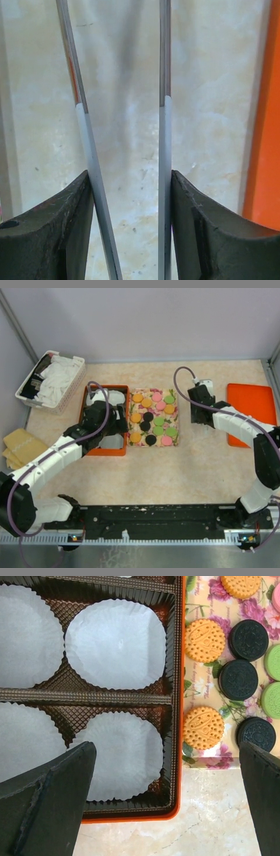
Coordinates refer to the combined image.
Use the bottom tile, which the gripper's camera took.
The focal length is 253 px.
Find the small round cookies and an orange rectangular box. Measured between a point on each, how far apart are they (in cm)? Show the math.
Small round cookies: pixel (237, 679), depth ≈ 28.0 cm
Orange rectangular box: pixel (136, 816), depth ≈ 22.3 cm
Offset in the image plane ≈ 16.6 cm
Depth offset = 28.0 - 22.3 = 5.7 cm
Total distance = sqrt(offset in the image plane^2 + depth offset^2) = sqrt(16.6^2 + 5.7^2) = 17.6 cm
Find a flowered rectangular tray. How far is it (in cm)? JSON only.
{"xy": [221, 754], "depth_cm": 29.2}
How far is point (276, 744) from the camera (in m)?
0.307
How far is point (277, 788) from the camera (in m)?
0.098
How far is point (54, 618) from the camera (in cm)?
23.6
